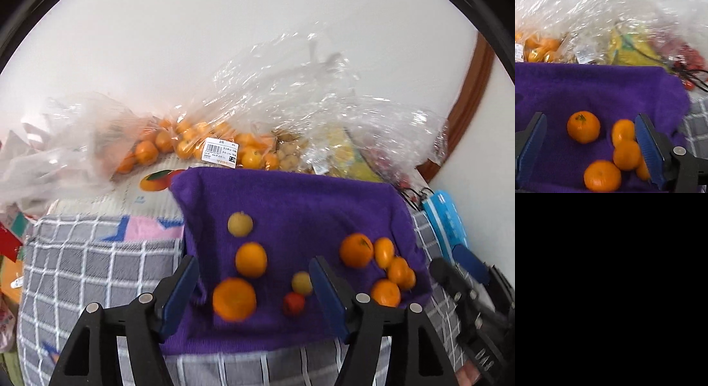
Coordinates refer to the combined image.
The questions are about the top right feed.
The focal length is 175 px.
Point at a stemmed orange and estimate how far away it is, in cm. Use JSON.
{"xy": [583, 126], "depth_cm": 21.1}
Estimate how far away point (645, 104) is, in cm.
26.4
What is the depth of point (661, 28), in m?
0.286
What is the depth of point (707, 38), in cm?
30.8
